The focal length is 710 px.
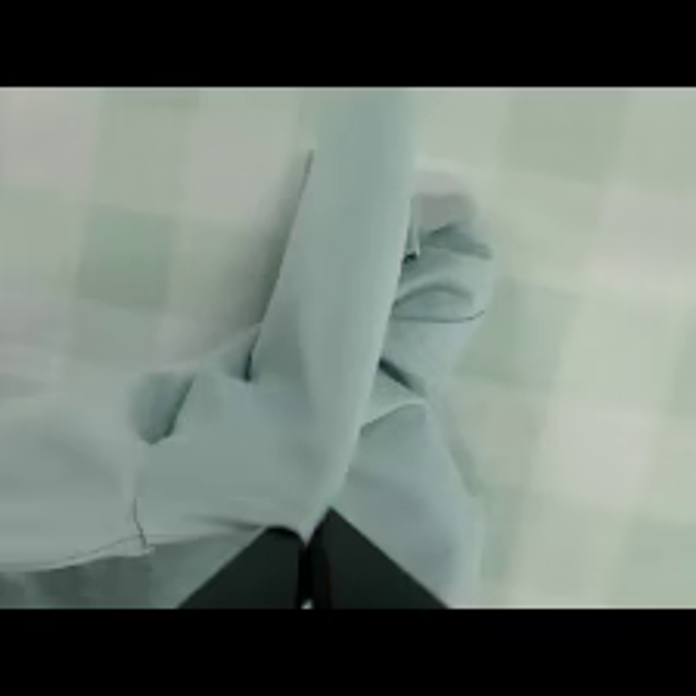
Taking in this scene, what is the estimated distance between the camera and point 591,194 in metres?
0.260

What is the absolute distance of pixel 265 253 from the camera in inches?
11.19

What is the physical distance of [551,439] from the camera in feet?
0.906

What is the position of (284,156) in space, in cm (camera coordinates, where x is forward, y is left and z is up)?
(27.7, 0.7, 9.0)

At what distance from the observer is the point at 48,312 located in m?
0.303

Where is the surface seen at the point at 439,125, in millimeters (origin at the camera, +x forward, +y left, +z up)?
(265, -51, 97)

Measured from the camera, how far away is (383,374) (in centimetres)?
27.6

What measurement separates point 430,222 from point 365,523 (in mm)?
118

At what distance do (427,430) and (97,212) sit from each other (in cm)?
16.0

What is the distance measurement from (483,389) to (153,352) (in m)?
0.135

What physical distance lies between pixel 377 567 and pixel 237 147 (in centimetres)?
18.9

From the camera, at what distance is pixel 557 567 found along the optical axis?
0.929 feet

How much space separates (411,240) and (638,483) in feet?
0.416

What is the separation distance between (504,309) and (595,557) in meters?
0.104

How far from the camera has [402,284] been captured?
0.874 feet

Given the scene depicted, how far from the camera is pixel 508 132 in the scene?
262mm

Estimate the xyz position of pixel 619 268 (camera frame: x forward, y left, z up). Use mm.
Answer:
(262, -117, 44)

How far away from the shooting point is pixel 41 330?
1.001 feet
